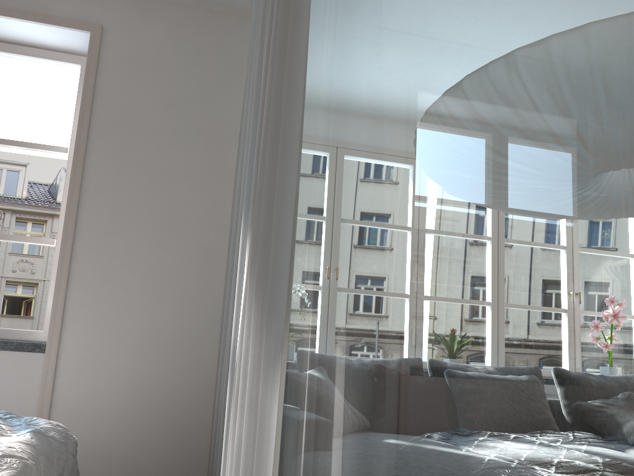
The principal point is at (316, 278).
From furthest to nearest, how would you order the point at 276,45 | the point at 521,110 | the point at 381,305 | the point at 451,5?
the point at 276,45 > the point at 381,305 > the point at 451,5 > the point at 521,110

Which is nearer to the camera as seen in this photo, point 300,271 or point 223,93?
point 300,271

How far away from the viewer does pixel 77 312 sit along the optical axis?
2738 millimetres

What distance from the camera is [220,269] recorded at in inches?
115

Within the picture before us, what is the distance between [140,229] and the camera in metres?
2.87

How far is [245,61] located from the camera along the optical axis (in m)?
3.15

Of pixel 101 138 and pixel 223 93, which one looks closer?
pixel 101 138

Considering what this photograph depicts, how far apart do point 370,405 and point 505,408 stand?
36 cm

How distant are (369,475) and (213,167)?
249 cm

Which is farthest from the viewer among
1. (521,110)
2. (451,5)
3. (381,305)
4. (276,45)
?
(276,45)

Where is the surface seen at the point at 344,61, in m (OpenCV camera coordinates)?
(0.06, -0.47, 1.18)

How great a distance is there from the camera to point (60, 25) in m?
2.92

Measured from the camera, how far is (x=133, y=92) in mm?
2974

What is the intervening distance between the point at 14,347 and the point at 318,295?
6.79 ft

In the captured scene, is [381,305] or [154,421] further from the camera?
[154,421]

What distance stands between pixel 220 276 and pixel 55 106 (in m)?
30.3

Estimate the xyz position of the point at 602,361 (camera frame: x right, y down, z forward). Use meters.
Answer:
(0.19, 0.05, 0.36)

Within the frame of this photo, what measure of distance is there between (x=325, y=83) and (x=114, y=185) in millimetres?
1860

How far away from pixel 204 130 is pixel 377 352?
252cm

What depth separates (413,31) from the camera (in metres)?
0.78

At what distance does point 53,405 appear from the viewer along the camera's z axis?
2.65m

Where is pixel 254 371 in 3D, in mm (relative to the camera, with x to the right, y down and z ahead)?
(-131, 193, 1145)

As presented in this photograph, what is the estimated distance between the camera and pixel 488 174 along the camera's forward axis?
0.53m
